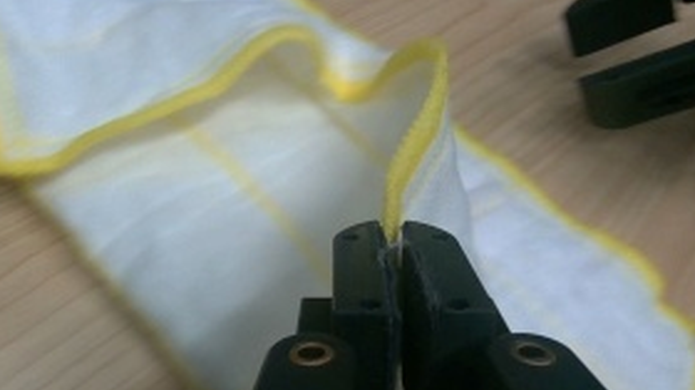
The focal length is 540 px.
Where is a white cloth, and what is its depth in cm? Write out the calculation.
Location: (224, 177)
Edges: (148, 329), (434, 40)
Size in the image = sqrt((434 - 148)^2 + (329 - 40)^2) = 407 px
True size ≈ 12.5 cm
Depth = focal length * true size / size in the image = 540 * 12.5 / 407 = 16.6 cm
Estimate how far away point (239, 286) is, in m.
0.148
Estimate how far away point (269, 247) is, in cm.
15.7
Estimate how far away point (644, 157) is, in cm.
22.1
